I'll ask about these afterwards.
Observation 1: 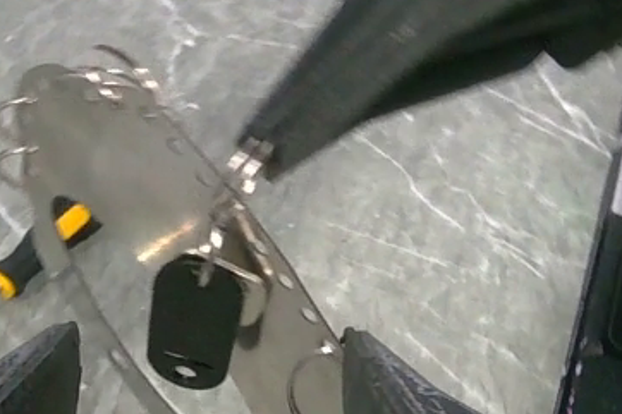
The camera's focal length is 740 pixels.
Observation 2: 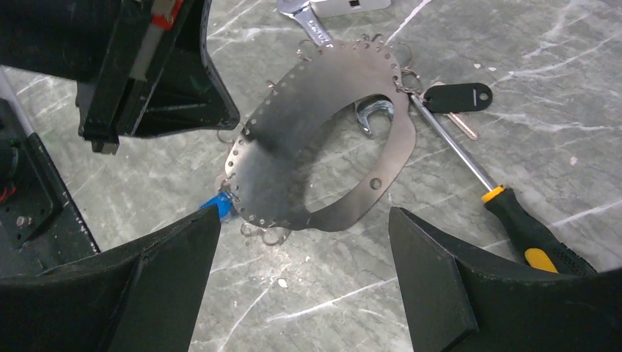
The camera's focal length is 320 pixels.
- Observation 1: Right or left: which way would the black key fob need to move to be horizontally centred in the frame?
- Right
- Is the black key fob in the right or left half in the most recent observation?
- Right
